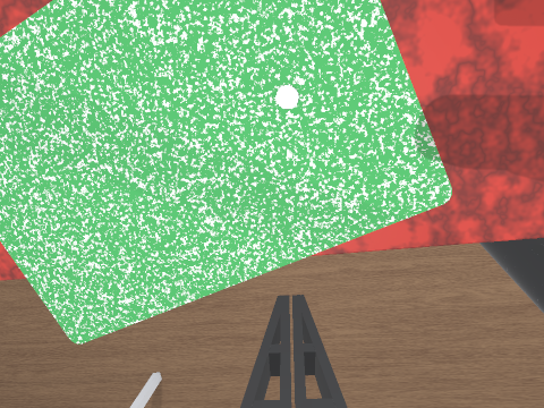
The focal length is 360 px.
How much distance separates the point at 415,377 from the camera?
1422mm

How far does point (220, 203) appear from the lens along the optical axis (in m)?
0.402

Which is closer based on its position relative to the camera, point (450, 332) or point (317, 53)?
point (317, 53)

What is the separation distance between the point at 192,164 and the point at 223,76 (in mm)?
99

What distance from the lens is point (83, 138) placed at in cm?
40.9

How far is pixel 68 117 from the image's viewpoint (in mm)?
405

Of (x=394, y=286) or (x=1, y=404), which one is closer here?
(x=394, y=286)

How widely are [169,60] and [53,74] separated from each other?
13.0 cm

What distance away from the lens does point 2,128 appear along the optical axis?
1.391 feet

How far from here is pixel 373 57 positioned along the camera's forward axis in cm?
33.0

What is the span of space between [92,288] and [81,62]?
26.7cm

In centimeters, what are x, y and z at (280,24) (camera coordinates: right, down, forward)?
(0.9, -16.8, 33.7)

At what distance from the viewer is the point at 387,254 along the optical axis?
1.292 metres

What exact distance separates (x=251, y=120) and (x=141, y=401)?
59.95 inches

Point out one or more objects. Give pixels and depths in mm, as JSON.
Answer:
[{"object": "coin", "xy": [287, 96], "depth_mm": 353}]

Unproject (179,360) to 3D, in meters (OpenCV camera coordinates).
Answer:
(-0.402, 0.691, 1.613)

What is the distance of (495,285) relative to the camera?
1.250 m

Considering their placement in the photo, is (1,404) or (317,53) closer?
(317,53)
